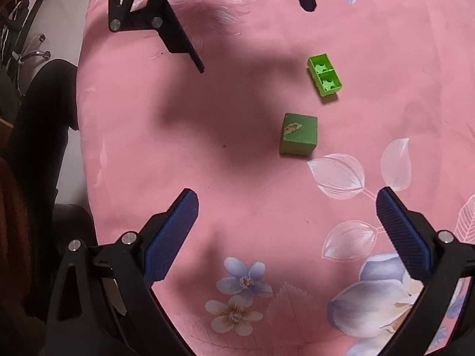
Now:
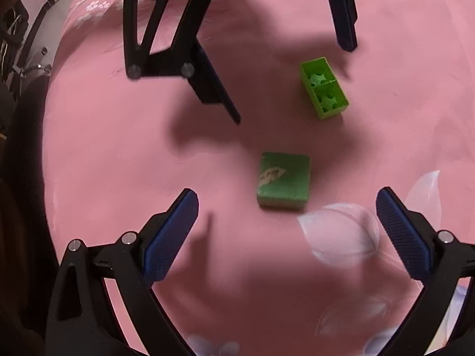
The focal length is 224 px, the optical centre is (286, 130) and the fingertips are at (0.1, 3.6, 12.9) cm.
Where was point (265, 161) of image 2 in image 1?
[288, 119]
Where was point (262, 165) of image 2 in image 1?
[285, 122]
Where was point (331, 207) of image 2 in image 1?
[330, 156]
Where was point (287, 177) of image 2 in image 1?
[303, 129]
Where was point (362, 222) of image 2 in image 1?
[352, 167]
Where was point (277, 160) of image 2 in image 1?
[295, 118]
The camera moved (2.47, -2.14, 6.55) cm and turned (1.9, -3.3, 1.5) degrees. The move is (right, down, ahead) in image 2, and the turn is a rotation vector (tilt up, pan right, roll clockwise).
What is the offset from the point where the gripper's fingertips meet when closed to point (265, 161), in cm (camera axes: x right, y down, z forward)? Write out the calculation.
Same point in image 1: (288, 119)
Lens distortion: small
Corrected for the turn = (288, 119) rotated by (-1.9, 3.3, -1.5) degrees = (301, 126)
Parallax in x = 301 - 265 = 36 px
Pixels from centre = 301 - 286 = 15 px
Depth = (focal length × move right - pixels from centre × move ahead) / parallax = (224 × 2.47 - 15 × 6.55) / 36 = (553.28 - 98.25) / 36 = 455.03 / 36 = 12.6 cm
Right of the camera = (x - centre x) × depth / focal length = (265 - 286) × 12.6 / 224 = -1.2 cm
Down from the camera = (y - centre y) × depth / focal length = (161 - 130) × 12.6 / 224 = 1.7 cm
From the fingertips = (right, down, depth) - fingertips = (-1.2, 1.7, 12.6) - (0.1, 3.6, 12.9) = (-1.3, -1.9, -0.3) cm
Between the fingers? no
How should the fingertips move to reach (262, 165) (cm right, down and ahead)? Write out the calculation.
Same point in image 1: (285, 122)
Lens distortion: small
Corrected for the turn = (285, 122) rotated by (-1.9, 3.3, -1.5) degrees = (298, 129)
Parallax in x = 298 - 262 = 36 px
Pixels from centre = 298 - 286 = 12 px
Depth = (focal length × move right - pixels from centre × move ahead) / parallax = (224 × 2.47 - 12 × 6.55) / 36 = (553.28 - 78.6) / 36 = 474.68 / 36 = 13.2 cm
Right of the camera = (x - centre x) × depth / focal length = (262 - 286) × 13.2 / 224 = -1.4 cm
Down from the camera = (y - centre y) × depth / focal length = (165 - 130) × 13.2 / 224 = 2.1 cm
From the fingertips = (right, down, depth) - fingertips = (-1.4, 2.1, 13.2) - (0.1, 3.6, 12.9) = (-1.5, -1.5, 0.3) cm
Between the fingers? maybe
